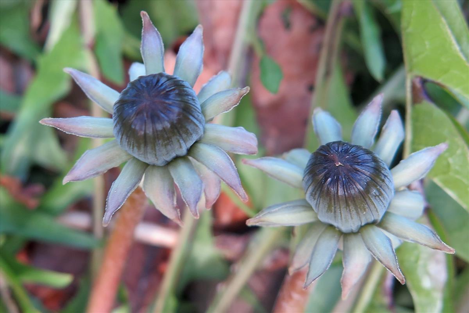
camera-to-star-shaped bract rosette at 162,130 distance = 4 in
